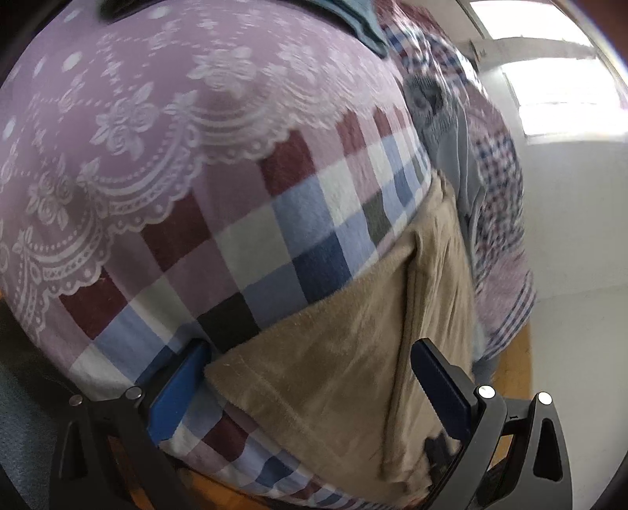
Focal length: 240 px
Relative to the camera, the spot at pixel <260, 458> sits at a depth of ten centimetres.
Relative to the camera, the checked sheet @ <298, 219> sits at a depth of nine centimetres.
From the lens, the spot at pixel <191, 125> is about six centimetres away.
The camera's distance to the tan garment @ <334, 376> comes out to eleven centimetres.
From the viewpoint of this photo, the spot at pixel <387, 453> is fifteen centimetres away.
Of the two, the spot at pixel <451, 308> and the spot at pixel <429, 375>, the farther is the spot at pixel <451, 308>.
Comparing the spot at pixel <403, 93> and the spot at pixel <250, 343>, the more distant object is the spot at pixel <403, 93>.
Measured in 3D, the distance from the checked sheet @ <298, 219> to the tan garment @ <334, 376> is eight centimetres.
